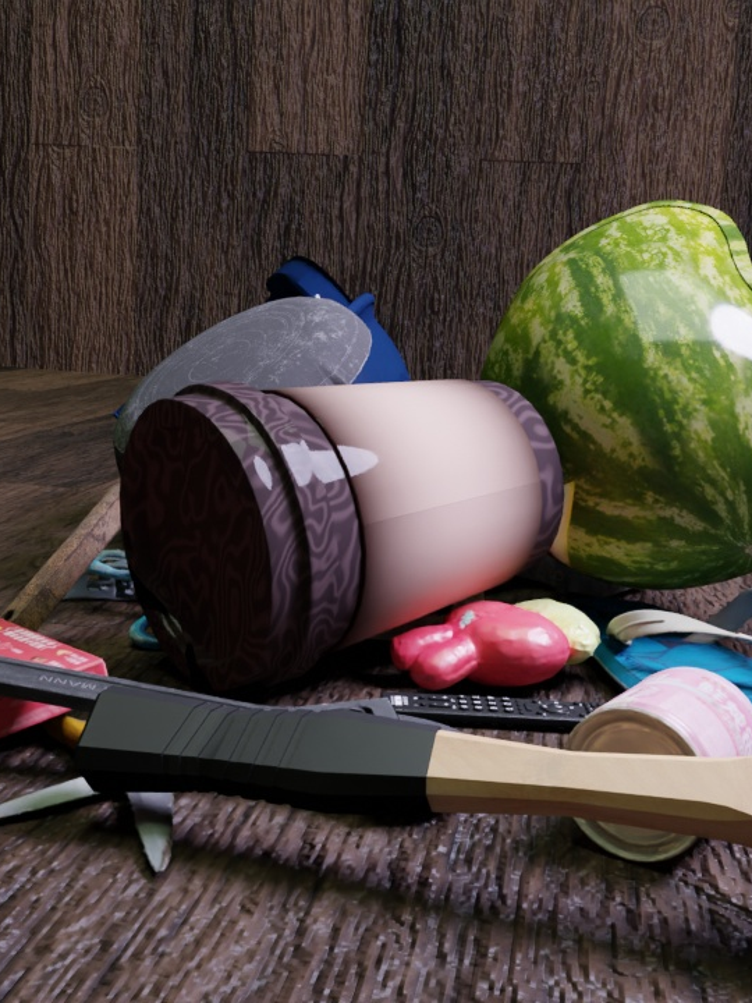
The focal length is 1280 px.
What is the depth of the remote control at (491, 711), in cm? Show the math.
Opposite edges: (386, 698), (592, 711)
Physical span across the line of sight ≈ 11.2 cm
Span in pixels = √((592 − 386)² + (711 − 698)²) = 206 px
Depth = focal length × physical span / span in pixels = 1280 × 11.2 / 206 = 69.6 cm
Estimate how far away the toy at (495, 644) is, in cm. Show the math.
Opposite edges: (391, 648), (599, 638)
Physical span across the line of sight ≈ 12.4 cm
Span in pixels = √((599 − 391)² + (648 − 638)²) = 208 px
Depth = focal length × physical span / span in pixels = 1280 × 12.4 / 208 = 76.3 cm
